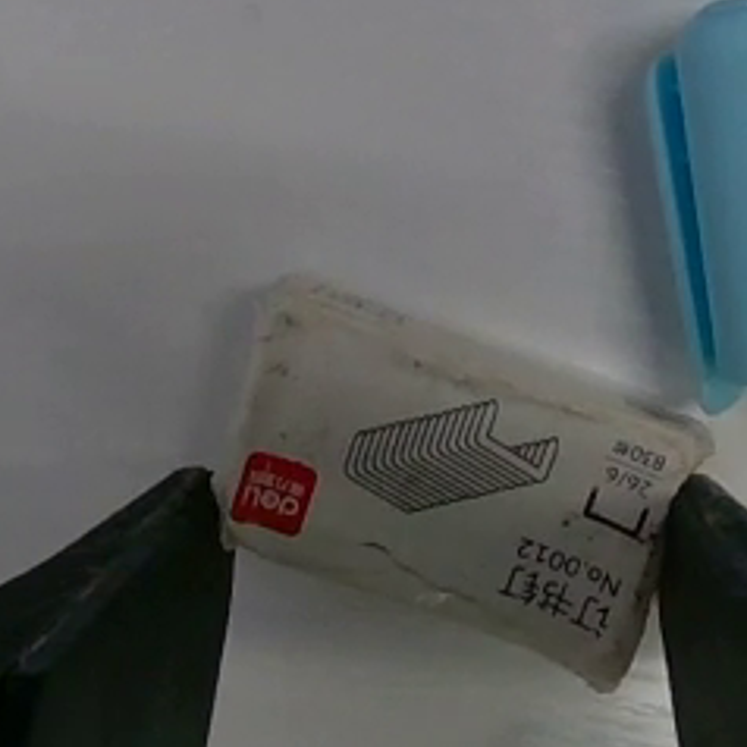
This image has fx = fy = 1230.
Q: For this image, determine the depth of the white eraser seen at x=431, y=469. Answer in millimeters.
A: 137
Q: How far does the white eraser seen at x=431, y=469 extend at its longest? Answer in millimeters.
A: 49
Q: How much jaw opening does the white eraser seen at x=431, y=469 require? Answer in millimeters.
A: 30
